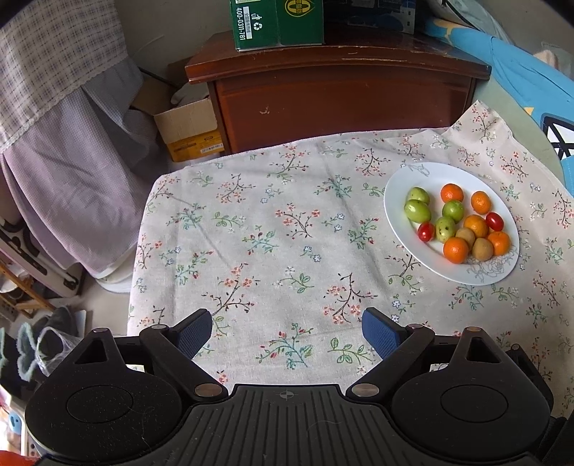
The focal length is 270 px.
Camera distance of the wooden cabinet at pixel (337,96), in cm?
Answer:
35.4 cm.
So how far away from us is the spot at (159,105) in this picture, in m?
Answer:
Its depth is about 0.511 m.
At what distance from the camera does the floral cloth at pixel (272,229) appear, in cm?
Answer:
Approximately 32.0 cm.
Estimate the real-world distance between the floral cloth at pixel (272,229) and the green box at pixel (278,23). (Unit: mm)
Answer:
Estimated: 267 mm.
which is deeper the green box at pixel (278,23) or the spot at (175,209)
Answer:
Farther: the spot at (175,209)
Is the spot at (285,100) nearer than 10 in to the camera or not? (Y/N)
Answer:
N.
